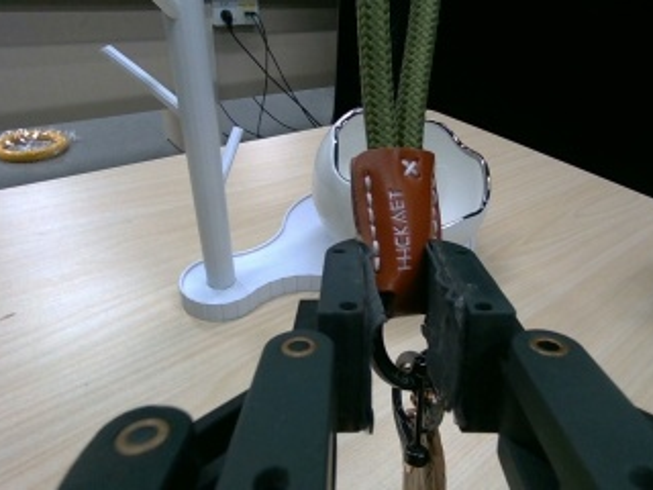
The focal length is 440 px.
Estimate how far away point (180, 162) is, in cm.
50.8
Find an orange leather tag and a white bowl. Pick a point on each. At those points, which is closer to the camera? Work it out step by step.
Orange leather tag: pixel (394, 201), depth ≈ 10.5 cm
White bowl: pixel (462, 166), depth ≈ 36.4 cm
Compare the depths: 10.5 < 36.4
Answer: orange leather tag
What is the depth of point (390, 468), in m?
0.23
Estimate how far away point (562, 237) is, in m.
0.43
